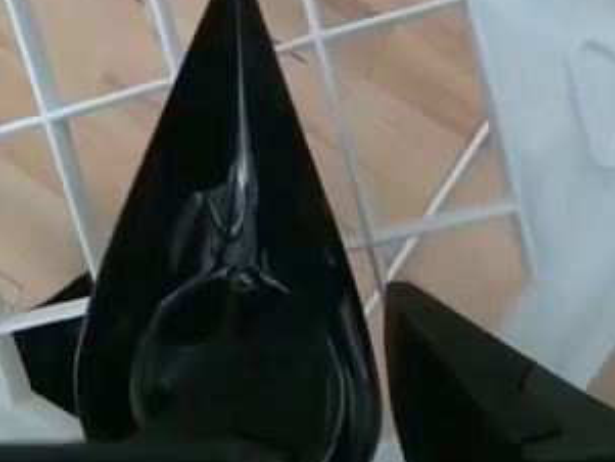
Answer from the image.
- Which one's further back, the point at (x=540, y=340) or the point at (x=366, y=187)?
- The point at (x=366, y=187).
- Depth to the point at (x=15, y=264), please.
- 11.1 inches.
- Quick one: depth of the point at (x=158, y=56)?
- 10.2 inches.
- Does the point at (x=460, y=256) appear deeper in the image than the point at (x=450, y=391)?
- Yes.
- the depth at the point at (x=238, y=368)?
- 2.9 inches.
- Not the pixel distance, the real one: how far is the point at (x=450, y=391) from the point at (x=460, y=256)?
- 7.6 inches.
